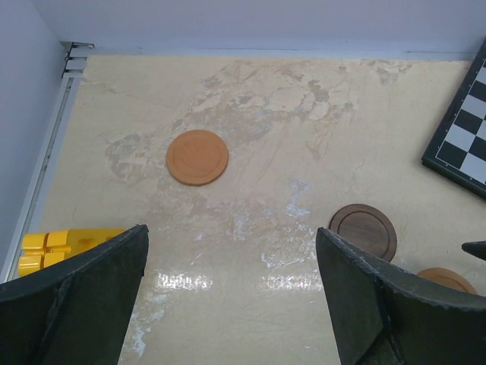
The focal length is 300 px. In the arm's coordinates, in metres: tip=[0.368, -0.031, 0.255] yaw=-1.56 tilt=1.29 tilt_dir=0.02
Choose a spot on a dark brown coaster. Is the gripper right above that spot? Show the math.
Dark brown coaster: at (360, 223)
Spot straight below the gripper: (239, 288)
Gap right in the image ≈ 0.160 m
Gap up in the image ≈ 0.082 m
Image right, in the arm's axes = (cos(yaw), sin(yaw)) = (cos(-1.56), sin(-1.56)) = (0.011, -1.000)
Image up, in the arm's axes = (-sin(yaw), cos(yaw)) = (1.000, 0.011)
Move = gap right × image right + gap up × image up = 0.160 × (0.011, -1.000) + 0.082 × (1.000, 0.011) = (0.084, -0.159) m
Goal = tip + move = (0.368, -0.031) + (0.084, -0.159) = (0.452, -0.190) m
Distance to move = √(0.084² + (-0.159)²) = 0.180 m
Lined up (within 0.02 m)? 0.180 ≥ 0.02, so no
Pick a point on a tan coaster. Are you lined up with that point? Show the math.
Tan coaster: at (198, 156)
Spot straight below the gripper: (239, 288)
Gap right in the image ≈ -0.062 m
Gap up in the image ≈ 0.181 m
Image right, in the arm's axes = (cos(yaw), sin(yaw)) = (cos(-1.56), sin(-1.56)) = (0.011, -1.000)
Image up, in the arm's axes = (-sin(yaw), cos(yaw)) = (1.000, 0.011)
Move = gap right × image right + gap up × image up = -0.062 × (0.011, -1.000) + 0.181 × (1.000, 0.011) = (0.180, 0.064) m
Goal = tip + move = (0.368, -0.031) + (0.180, 0.064) = (0.548, 0.033) m
Distance to move = √(0.180² + 0.064²) = 0.191 m
Lined up (within 0.02 m)? 0.191 ≥ 0.02, so no
